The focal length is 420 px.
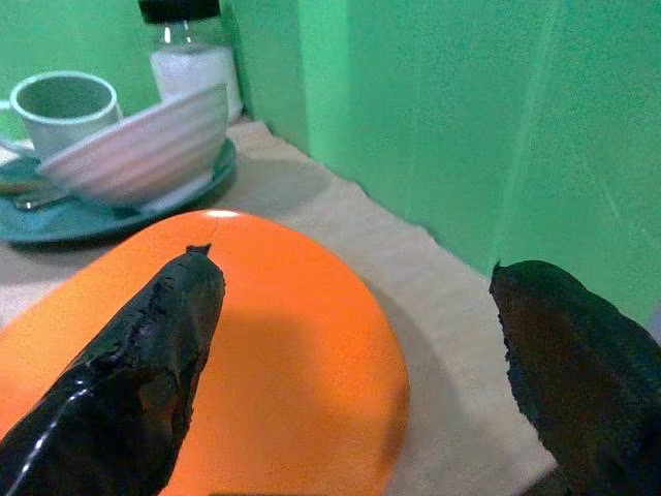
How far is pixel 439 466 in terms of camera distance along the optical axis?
6.13 inches

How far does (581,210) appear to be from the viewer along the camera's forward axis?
0.182 metres

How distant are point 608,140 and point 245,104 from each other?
457mm

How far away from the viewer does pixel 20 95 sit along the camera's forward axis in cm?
35.8

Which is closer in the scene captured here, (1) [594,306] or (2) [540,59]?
(1) [594,306]

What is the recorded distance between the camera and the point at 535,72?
182 mm

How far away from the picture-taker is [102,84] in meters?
0.376

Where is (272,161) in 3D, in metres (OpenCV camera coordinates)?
(-0.057, -0.082, 0.417)

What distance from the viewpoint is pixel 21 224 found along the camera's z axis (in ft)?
1.080

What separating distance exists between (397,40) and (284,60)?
0.182 metres

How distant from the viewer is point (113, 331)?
0.066 m

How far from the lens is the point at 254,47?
0.459 meters

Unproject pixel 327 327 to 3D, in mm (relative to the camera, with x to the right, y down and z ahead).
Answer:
(-1, 41, 207)

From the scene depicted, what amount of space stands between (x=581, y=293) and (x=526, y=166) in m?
0.142

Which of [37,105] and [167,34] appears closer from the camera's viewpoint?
[37,105]

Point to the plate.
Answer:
(259,342)

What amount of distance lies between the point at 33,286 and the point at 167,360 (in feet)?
0.861

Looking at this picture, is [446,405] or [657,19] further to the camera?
[446,405]
